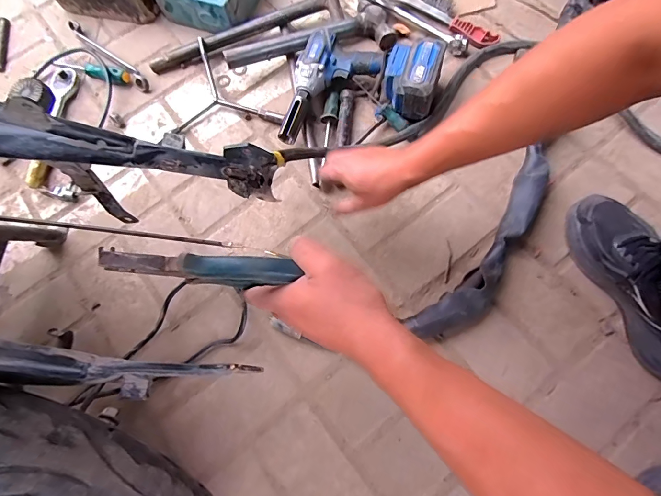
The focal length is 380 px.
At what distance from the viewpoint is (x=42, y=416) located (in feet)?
0.86

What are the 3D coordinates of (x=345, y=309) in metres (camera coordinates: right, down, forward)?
(0.011, 0.044, 0.272)

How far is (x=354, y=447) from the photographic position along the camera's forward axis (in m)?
0.50

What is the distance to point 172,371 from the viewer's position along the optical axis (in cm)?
31.5

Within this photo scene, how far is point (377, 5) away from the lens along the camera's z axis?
717 mm

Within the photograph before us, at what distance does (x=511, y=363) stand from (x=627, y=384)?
5.93 inches

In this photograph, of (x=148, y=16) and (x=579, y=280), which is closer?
(x=579, y=280)

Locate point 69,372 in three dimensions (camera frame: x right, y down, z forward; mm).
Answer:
(-203, 97, 293)

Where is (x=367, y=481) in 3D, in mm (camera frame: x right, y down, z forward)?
(48, 306, 494)

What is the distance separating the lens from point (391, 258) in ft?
1.93

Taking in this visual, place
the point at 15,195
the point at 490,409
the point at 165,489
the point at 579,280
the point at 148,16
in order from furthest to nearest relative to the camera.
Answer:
the point at 148,16, the point at 15,195, the point at 579,280, the point at 165,489, the point at 490,409

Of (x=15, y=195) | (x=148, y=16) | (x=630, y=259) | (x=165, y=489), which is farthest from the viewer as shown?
(x=148, y=16)

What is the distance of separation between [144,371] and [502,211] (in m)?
0.54

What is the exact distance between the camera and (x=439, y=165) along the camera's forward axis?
15.73 inches

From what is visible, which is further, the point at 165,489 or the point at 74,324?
the point at 74,324

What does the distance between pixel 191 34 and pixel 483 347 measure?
2.598 feet

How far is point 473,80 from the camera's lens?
68.9 centimetres

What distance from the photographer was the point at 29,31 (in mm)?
789

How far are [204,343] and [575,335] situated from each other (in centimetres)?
53.5

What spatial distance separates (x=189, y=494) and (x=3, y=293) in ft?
1.75

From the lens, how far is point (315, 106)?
2.246 feet

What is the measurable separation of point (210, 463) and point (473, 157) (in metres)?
0.52
